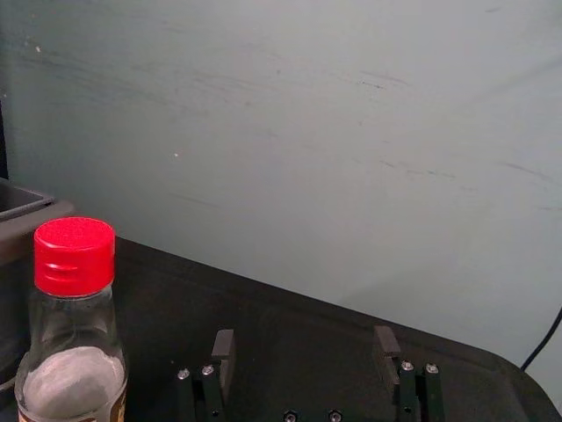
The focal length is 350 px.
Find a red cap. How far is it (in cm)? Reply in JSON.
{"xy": [75, 246], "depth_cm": 13.1}
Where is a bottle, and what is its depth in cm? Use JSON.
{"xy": [71, 378], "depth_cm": 16.3}
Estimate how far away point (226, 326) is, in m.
0.354
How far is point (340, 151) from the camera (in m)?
0.651
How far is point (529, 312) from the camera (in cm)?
68.9
